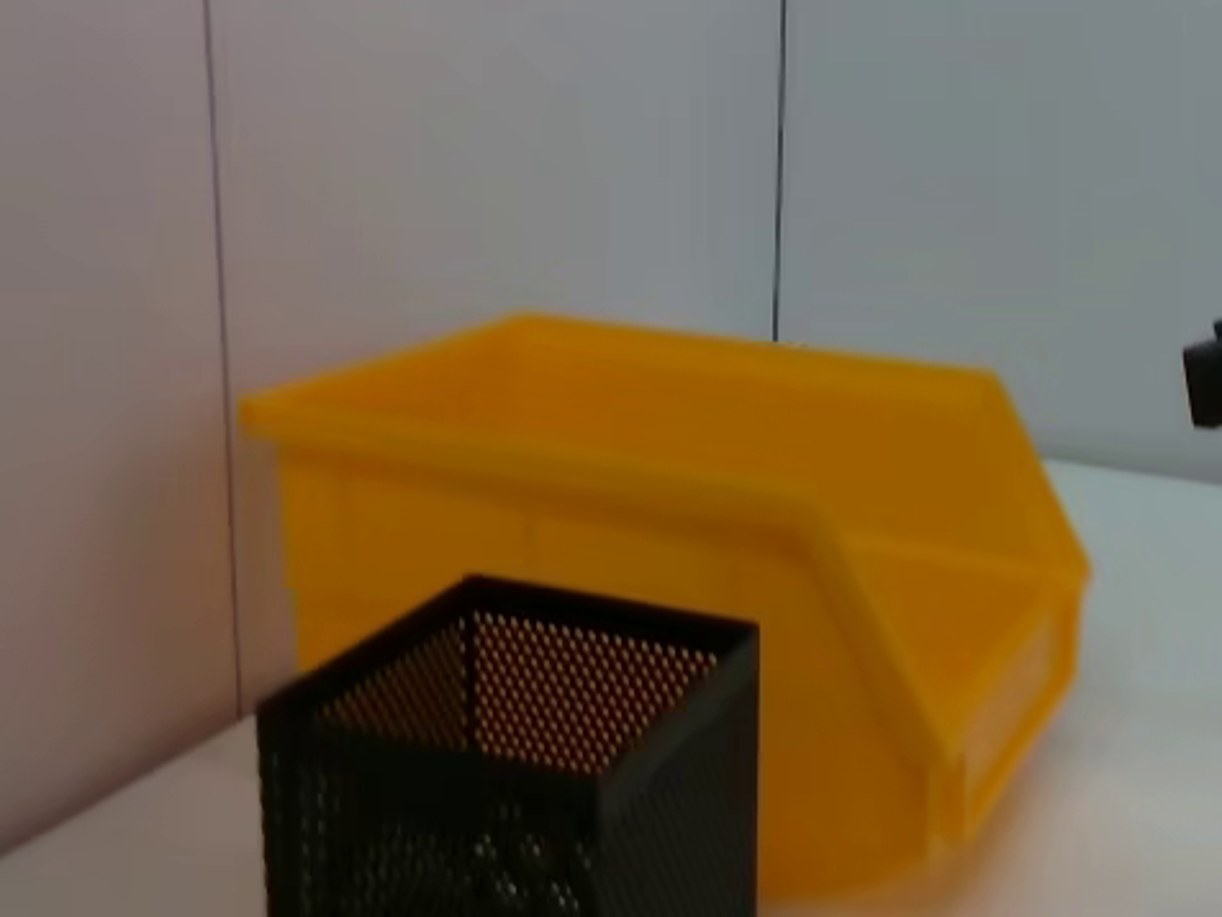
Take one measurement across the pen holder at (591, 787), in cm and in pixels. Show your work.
Physical span ≈ 9.5 cm
Edge pixels: (260, 747), (756, 747)
Apparent span = 756 − 260 = 496 px
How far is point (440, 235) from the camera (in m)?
0.59
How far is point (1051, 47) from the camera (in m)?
0.79
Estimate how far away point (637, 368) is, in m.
0.54
